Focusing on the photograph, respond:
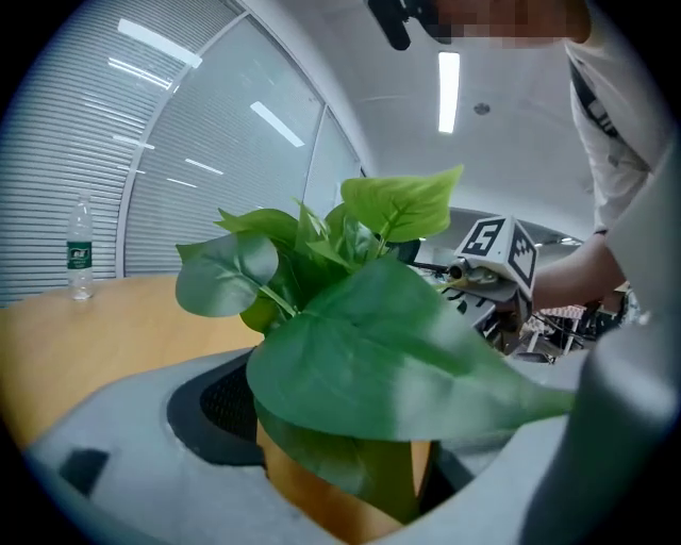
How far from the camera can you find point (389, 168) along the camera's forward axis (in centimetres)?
285.5

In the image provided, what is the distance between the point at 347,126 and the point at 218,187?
1.798 m

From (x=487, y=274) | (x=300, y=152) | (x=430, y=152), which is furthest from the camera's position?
(x=430, y=152)

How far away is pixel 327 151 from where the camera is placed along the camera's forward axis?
4.454 feet

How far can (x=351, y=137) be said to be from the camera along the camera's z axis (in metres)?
1.725

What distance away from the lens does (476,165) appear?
6.972ft

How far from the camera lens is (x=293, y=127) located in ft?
2.998

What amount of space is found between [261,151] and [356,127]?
5.858 ft

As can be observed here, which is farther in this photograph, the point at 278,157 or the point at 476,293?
the point at 278,157

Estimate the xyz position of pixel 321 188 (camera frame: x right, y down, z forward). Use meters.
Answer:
(-0.188, -0.760, 1.404)

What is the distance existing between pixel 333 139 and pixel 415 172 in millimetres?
2045

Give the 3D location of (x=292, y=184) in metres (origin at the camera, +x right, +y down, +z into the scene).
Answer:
(-0.364, -0.624, 1.065)

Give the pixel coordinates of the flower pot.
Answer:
(308, 495)

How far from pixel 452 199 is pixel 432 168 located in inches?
28.24

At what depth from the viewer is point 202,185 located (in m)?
0.551

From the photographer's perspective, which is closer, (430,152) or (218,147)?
(218,147)

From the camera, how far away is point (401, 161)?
2.733m

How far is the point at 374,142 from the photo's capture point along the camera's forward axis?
2.444 m
